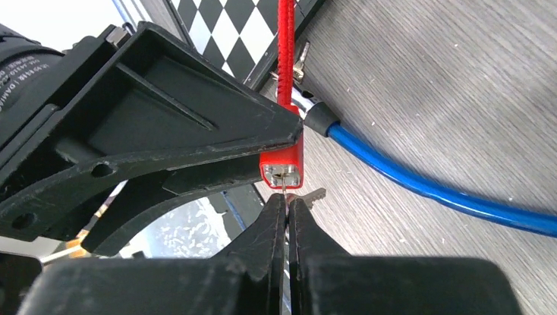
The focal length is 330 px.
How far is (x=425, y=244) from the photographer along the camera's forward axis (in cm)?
23.9

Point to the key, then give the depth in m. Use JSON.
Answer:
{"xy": [284, 184], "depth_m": 0.164}

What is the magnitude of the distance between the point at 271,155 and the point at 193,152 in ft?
0.107

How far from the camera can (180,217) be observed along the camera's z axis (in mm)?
570

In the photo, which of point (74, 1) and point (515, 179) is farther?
point (74, 1)

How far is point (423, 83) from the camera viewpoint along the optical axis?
0.216 metres

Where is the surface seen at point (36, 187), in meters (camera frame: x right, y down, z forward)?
(-0.086, 0.011, 0.121)

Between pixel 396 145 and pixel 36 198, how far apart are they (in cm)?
21.3

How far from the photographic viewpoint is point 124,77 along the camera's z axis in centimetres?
14.4

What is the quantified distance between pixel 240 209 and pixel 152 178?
251 millimetres

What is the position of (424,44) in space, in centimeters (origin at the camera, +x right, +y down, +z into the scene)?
(9.5, -7.4, 21.0)

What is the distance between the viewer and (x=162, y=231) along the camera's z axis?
649mm

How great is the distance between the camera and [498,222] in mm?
189

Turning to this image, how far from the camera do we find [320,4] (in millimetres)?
255

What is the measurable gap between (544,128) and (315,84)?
169 mm

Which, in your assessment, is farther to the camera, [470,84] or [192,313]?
[470,84]

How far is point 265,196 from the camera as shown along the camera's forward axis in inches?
14.80

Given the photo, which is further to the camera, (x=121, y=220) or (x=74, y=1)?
(x=74, y=1)
